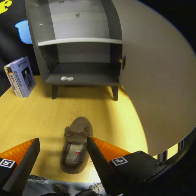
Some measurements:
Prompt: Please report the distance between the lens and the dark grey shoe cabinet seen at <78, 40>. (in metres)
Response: 0.305m from the camera.

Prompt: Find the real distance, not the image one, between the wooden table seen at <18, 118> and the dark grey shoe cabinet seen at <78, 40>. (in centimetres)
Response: 48.6cm

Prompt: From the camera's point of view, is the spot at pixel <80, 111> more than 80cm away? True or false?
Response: False

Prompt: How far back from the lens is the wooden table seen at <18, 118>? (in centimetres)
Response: Roughly 35.2cm from the viewpoint.

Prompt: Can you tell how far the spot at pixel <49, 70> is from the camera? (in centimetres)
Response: Its depth is about 44.6cm.

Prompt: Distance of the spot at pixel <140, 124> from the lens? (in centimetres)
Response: 41.2cm or so.

